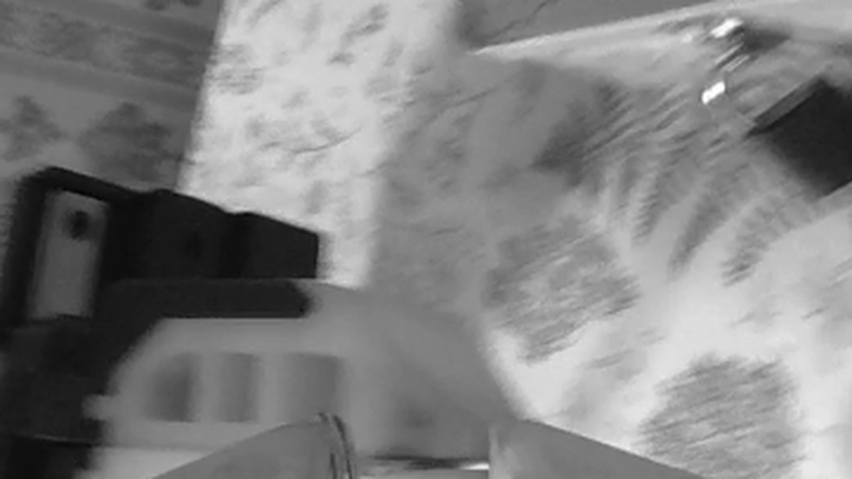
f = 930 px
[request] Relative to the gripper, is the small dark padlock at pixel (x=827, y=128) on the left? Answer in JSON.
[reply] {"answer": false}
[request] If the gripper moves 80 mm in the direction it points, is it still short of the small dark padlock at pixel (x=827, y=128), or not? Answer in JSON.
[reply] {"answer": true}
